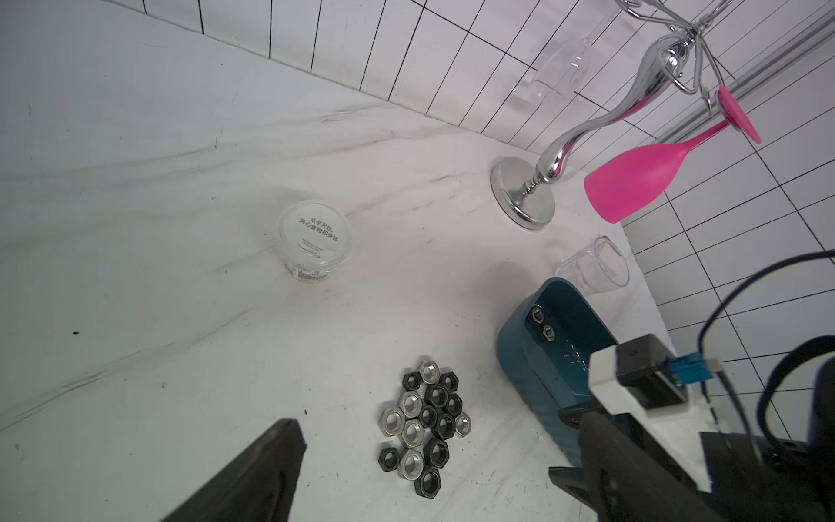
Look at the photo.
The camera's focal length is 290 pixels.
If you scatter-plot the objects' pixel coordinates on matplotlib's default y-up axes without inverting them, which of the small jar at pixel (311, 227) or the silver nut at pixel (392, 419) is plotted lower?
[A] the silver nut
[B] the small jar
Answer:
[B] the small jar
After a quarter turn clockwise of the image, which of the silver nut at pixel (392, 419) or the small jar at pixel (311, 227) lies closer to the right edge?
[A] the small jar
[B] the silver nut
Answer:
[A] the small jar
